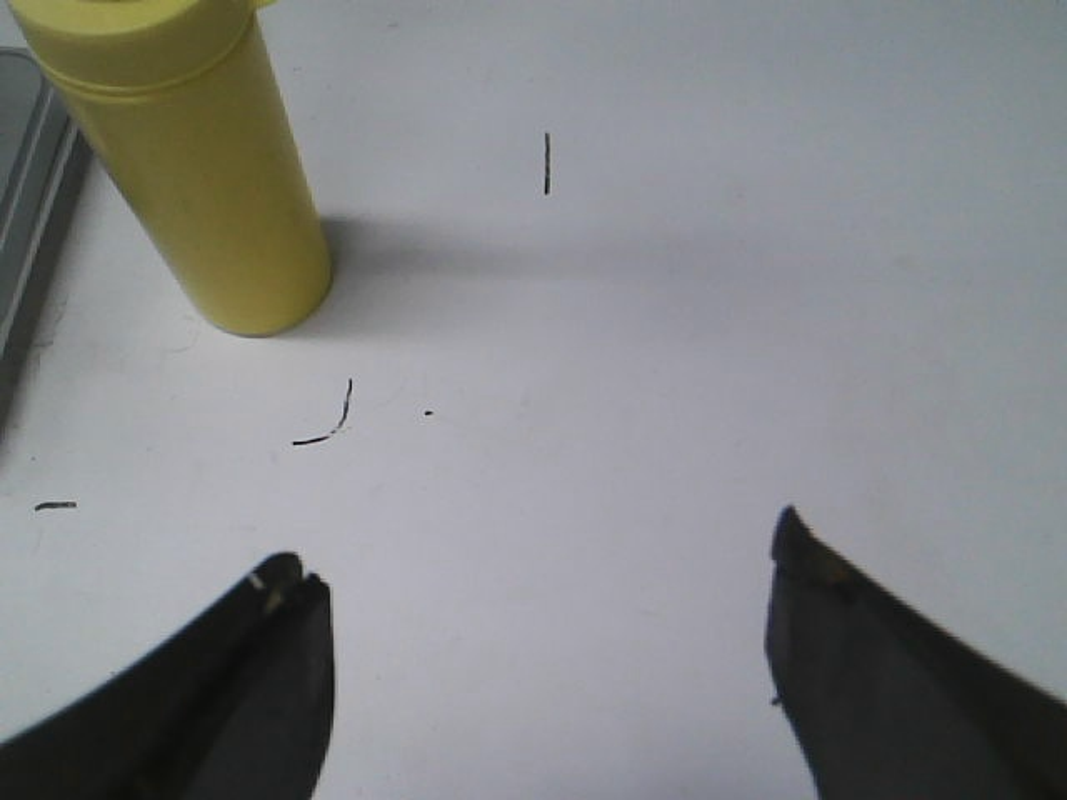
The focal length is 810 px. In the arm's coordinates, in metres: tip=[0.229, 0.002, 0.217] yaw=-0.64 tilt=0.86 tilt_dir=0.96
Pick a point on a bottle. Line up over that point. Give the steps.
Bottle: at (164, 82)
Spot straight below the gripper: (570, 740)
Gap right in the image ≈ -0.103 m
Gap up in the image ≈ 0.160 m
Image right, in the arm's axes = (cos(yaw), sin(yaw)) = (cos(-0.64), sin(-0.64)) = (0.802, -0.597)
Image up, in the arm's axes = (-sin(yaw), cos(yaw)) = (0.597, 0.802)
Move = gap right × image right + gap up × image up = -0.103 × (0.802, -0.597) + 0.160 × (0.597, 0.802) = (0.013, 0.190) m
New position = tip + move = (0.229, 0.002) + (0.013, 0.190) = (0.242, 0.192) m
Distance to move = √(0.013² + 0.190²) = 0.190 m
Lined up already (within 0.02 m)? 0.190 ≥ 0.02, so no
